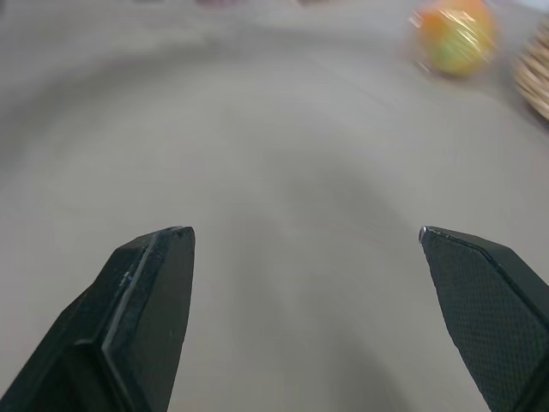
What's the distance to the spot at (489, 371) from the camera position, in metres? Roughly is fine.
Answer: 0.07 m
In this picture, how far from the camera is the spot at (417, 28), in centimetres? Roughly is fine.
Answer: 34 cm
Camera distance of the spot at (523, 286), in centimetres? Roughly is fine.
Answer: 6 cm
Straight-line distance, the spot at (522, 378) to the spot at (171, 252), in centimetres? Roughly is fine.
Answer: 7 cm
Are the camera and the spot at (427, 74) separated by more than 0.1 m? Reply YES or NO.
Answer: YES
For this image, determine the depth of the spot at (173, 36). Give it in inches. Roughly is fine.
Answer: 15 in
